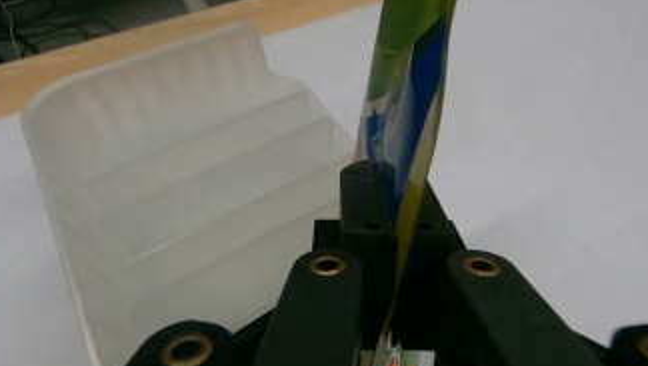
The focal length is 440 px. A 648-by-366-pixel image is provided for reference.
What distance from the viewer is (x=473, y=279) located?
0.069 m

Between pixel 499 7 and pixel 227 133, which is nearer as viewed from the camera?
pixel 227 133

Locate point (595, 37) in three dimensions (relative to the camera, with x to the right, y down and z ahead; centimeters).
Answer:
(24.7, -13.3, 38.2)

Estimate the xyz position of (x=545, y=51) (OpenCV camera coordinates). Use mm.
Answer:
(194, -116, 371)

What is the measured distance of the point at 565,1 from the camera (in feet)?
1.368

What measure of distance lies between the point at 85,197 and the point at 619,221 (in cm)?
30.8

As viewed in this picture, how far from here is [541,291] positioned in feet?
0.802

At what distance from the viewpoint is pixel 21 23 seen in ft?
4.801

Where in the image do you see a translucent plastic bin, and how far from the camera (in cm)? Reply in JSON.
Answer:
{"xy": [183, 181], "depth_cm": 21.5}

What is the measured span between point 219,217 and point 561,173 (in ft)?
0.757

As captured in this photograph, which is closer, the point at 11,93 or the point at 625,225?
the point at 625,225

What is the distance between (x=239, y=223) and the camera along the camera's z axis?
20.9 cm

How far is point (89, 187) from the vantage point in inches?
8.40

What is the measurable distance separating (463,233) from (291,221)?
115 mm

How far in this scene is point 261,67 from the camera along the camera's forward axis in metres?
0.259

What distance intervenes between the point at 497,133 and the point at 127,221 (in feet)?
0.822

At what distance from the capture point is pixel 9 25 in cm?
144.3

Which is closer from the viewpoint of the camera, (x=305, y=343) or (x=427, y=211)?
(x=305, y=343)
